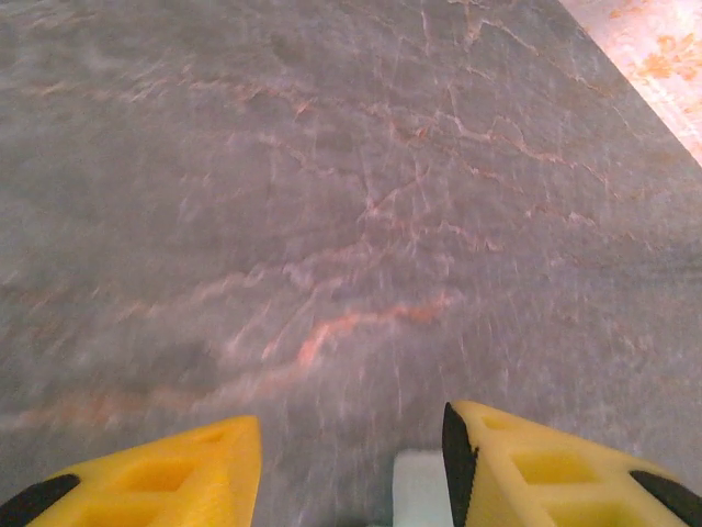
Is the point at (554, 477) located more distant from the camera compared to the point at (484, 127)? Reply YES or NO.
Answer: NO.
So how far away from us is the point at (462, 279) in this picture?
Answer: 22.3 cm.
Estimate the distance between the camera and the point at (146, 152).
Answer: 14.0 cm.
